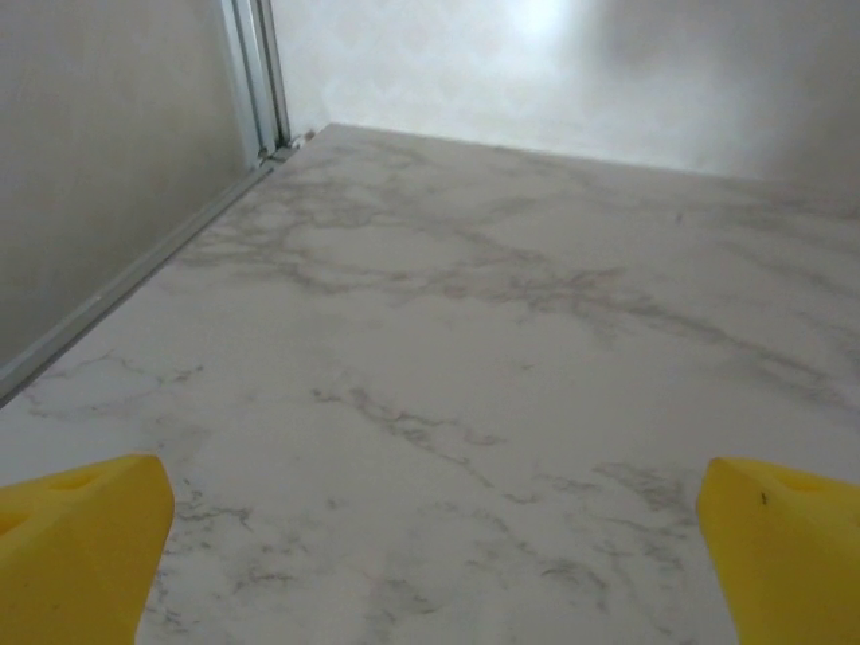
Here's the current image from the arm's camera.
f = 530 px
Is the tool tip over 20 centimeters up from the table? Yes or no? No
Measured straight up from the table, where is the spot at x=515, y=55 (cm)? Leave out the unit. 8.0
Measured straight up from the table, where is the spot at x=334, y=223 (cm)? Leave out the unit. 0.0
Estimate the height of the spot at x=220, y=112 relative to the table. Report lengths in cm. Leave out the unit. 2.2
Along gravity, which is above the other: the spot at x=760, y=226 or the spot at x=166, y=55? spot at x=166, y=55
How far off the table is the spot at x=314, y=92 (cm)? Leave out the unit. 2.8
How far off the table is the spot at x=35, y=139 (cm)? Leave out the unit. 7.2
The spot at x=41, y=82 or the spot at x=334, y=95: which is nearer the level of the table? spot at x=334, y=95
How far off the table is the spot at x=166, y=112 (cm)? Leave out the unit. 4.6
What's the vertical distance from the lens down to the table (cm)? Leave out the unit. 20.5
